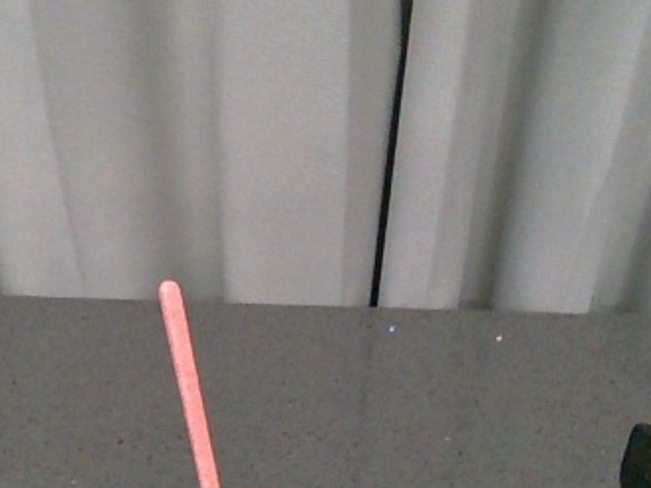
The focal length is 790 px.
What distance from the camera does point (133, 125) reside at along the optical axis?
58.7cm

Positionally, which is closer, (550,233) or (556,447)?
(556,447)

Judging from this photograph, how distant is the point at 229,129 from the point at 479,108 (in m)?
0.18

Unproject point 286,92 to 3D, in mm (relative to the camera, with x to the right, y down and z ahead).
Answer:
(-29, -108, 570)

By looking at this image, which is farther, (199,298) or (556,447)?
(199,298)

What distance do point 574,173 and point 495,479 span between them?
0.822ft

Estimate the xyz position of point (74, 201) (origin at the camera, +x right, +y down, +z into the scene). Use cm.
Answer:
(-19.6, -3.4, 59.9)

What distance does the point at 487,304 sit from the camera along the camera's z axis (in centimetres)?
71.9

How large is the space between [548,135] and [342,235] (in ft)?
0.56

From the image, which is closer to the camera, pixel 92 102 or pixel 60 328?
pixel 92 102

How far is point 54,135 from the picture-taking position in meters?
0.57

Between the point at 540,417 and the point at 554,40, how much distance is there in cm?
26.8

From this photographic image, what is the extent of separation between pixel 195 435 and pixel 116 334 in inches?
13.41

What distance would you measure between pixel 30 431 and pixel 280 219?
9.73 inches

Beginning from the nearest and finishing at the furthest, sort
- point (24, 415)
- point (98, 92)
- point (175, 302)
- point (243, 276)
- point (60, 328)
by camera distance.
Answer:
point (175, 302) → point (24, 415) → point (98, 92) → point (60, 328) → point (243, 276)

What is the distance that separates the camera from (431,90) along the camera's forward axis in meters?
0.58

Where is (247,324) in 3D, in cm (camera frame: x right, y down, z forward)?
(-6.3, 6.4, 62.8)

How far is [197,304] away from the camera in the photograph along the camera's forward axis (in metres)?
0.65

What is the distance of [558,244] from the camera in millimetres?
659

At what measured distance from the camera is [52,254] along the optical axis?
63.0cm

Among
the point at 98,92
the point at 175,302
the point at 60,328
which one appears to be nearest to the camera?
the point at 175,302

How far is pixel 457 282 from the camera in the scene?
0.68 m

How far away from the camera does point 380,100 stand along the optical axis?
598 millimetres
